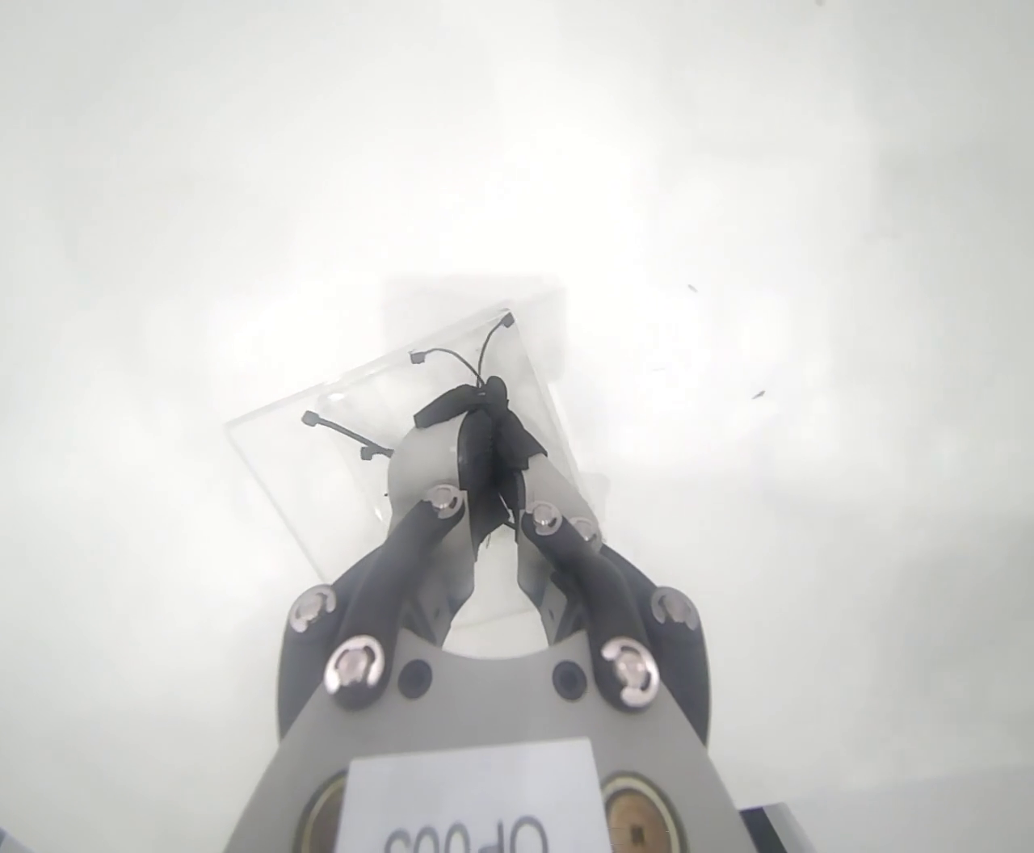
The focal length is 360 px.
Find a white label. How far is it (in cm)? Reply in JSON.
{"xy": [522, 798], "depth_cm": 4.6}
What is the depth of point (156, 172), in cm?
12.9
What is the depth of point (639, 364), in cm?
13.5
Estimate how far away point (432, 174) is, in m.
0.122
